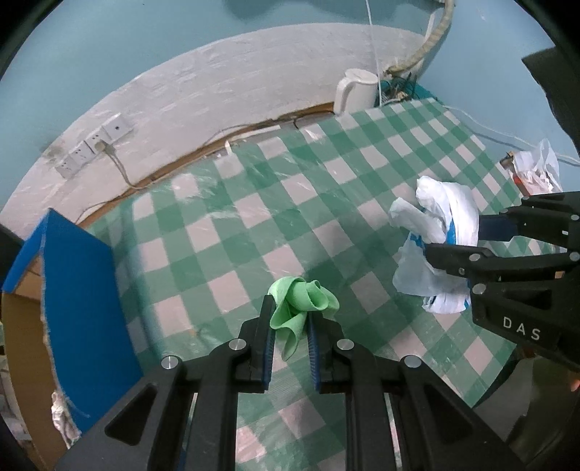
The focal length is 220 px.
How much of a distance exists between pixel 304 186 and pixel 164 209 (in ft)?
0.543

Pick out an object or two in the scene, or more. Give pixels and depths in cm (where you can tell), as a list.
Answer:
- green-checked table (225, 232): 22.5 cm
- white kettle (357, 89): 57.6 cm
- white bag (435, 232): 12.2 cm
- crumpled green cloth (303, 303): 10.8 cm
- blue-lined cardboard box (69, 290)

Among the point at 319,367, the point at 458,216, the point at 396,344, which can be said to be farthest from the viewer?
the point at 396,344

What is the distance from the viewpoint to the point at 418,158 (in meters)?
0.269

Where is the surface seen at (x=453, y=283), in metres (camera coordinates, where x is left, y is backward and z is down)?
(-0.119, -0.127, 0.029)

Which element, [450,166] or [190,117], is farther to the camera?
[190,117]

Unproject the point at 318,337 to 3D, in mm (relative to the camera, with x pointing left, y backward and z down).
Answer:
(-13, -86, 39)

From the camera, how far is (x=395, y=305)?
0.645ft

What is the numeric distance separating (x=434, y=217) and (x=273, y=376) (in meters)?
0.178

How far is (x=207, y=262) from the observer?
0.689 feet

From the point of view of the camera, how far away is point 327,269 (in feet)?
0.703

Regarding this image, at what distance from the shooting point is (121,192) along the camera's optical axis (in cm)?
69.3

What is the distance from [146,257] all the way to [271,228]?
13.9 centimetres

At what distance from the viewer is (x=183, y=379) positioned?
6.2 centimetres

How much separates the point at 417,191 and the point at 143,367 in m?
0.285

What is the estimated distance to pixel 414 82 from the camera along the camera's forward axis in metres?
0.748

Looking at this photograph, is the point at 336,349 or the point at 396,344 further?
the point at 396,344

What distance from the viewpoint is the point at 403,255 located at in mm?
156
